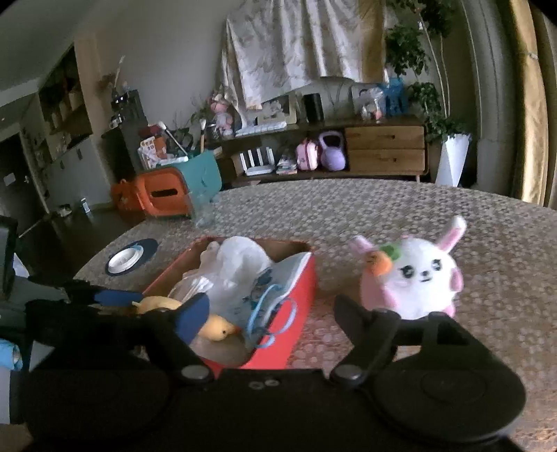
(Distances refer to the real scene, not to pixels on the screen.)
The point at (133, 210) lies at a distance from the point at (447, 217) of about 2.7 m.
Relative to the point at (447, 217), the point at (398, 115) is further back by 1.1 m.
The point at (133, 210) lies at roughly 2.4 m from the camera.
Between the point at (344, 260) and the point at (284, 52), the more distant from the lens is the point at (284, 52).
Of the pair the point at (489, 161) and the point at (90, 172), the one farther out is the point at (90, 172).
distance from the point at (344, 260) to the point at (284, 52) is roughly 1.7 m
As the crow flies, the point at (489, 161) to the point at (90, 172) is 4.0 m.
